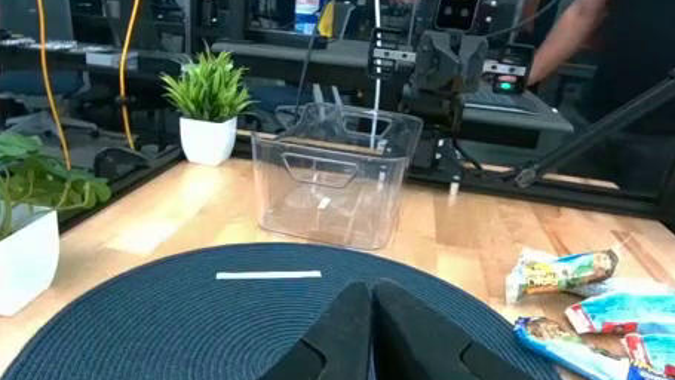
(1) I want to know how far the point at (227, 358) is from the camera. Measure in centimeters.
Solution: 32.8 cm
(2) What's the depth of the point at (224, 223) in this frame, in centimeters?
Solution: 54.9 cm
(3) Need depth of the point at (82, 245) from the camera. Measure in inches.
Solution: 18.1 in
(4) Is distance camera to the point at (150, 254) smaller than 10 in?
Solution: no
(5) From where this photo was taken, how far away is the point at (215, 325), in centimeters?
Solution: 36.2 cm
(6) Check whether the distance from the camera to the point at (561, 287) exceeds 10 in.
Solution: yes
